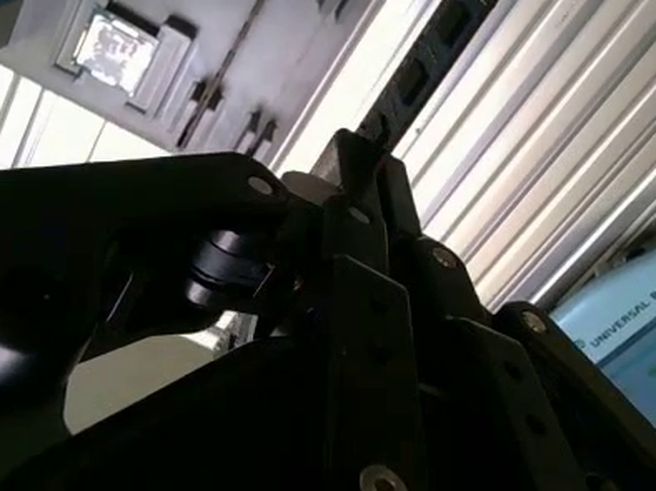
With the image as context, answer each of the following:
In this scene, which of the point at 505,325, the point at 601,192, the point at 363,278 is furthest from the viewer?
the point at 601,192

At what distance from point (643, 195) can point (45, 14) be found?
0.367 meters

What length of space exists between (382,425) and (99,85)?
339 mm

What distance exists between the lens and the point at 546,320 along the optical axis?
4.74 inches

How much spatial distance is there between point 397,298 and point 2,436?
53 millimetres

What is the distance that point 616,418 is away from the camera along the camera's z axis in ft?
0.330

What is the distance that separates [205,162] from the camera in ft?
0.353

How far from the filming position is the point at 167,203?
9.4 centimetres

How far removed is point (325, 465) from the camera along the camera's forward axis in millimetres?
65

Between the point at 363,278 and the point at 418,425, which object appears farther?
the point at 363,278

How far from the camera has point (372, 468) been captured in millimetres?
67

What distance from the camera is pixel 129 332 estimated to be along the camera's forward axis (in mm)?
96

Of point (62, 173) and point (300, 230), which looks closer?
point (62, 173)

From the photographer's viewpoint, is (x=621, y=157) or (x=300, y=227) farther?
(x=621, y=157)

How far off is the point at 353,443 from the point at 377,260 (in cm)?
4.6

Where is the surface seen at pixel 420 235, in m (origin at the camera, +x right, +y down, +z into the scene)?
(0.019, -0.002, 0.134)

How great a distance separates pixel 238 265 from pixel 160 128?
296 mm

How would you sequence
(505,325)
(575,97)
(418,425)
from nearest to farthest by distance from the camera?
(418,425) < (505,325) < (575,97)

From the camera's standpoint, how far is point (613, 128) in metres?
0.384

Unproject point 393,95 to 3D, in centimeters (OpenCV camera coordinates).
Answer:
(1.6, -3.6, 15.5)

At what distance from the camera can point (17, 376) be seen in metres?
0.067

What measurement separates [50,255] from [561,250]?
39.9cm

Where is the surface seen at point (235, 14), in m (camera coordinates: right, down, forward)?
(-0.050, -0.124, 0.346)
